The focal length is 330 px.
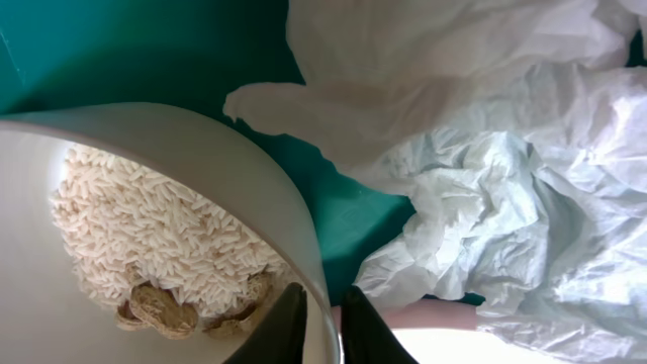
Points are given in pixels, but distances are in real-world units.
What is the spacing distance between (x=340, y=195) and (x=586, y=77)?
0.071 m

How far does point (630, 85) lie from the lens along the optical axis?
67 millimetres

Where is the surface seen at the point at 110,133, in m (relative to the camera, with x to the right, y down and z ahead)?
(-0.047, -0.011, 0.072)

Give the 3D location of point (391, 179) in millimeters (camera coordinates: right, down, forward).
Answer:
(19, -1, 93)

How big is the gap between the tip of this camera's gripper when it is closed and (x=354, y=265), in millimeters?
33

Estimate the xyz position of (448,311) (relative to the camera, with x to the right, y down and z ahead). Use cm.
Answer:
(4.4, 4.6, 11.7)

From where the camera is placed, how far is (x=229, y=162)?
0.083 m

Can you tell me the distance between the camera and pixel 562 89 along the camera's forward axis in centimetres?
6.6

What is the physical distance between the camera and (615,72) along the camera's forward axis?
0.219ft

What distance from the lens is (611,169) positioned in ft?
0.240

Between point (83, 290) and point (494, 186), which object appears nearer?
point (494, 186)

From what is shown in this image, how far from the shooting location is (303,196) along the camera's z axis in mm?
114

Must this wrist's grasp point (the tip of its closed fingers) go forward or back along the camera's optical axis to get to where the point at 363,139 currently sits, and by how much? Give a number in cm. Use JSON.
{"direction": "back", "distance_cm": 3.5}

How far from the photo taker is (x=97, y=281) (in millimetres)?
127

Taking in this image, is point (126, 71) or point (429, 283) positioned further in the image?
point (429, 283)

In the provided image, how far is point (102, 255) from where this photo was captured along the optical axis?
0.400ft

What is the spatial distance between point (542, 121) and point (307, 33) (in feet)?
0.173

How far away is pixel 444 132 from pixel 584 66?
0.102 ft

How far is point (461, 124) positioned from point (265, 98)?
4.6cm

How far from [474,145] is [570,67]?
0.028 metres

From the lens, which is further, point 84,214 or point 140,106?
point 84,214

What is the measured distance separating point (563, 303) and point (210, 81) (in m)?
0.121

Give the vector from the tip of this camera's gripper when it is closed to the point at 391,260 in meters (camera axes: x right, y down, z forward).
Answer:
(0.024, -0.007, 0.018)

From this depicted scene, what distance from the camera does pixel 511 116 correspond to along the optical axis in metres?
0.071

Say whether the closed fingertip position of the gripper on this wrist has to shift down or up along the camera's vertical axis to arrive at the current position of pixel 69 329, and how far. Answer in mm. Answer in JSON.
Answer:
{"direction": "down", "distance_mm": 22}
